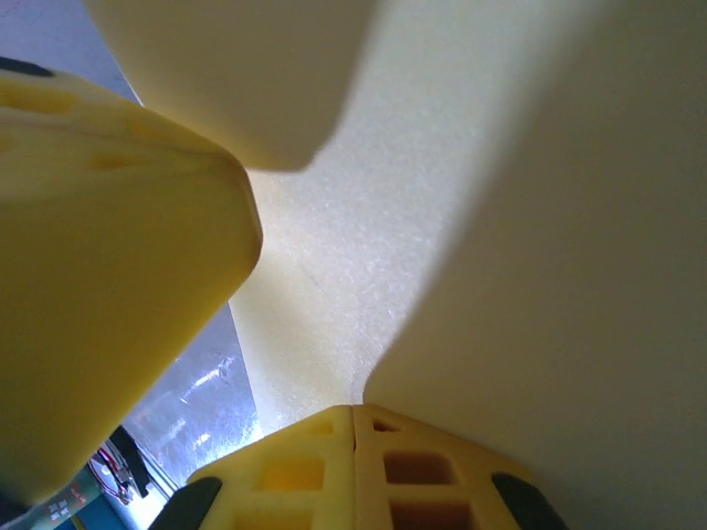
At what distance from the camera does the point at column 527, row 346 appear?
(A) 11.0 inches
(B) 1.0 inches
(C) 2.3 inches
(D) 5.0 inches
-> (C) 2.3 inches
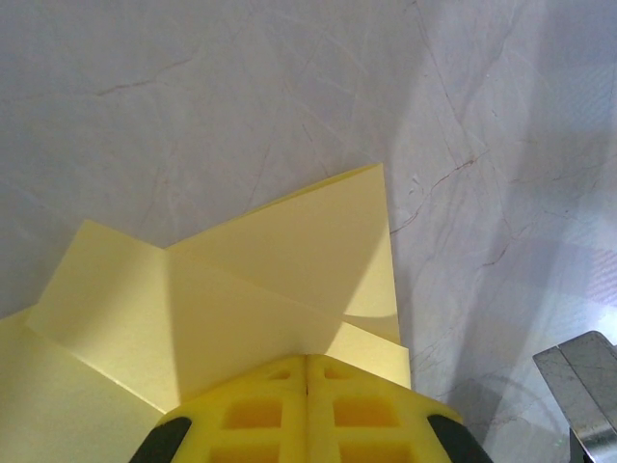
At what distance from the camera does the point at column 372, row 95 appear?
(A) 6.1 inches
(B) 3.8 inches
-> (B) 3.8 inches
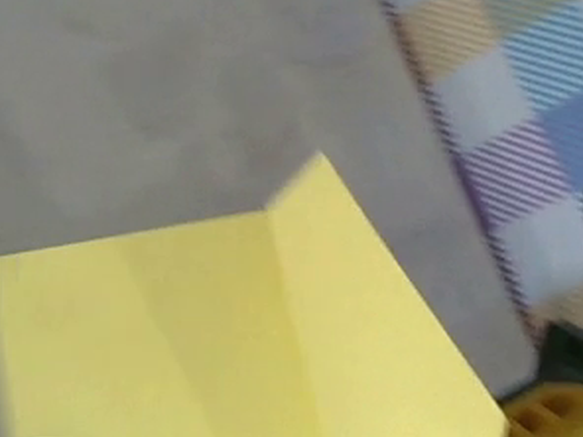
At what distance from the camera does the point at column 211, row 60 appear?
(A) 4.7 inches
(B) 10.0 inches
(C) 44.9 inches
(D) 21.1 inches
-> (D) 21.1 inches
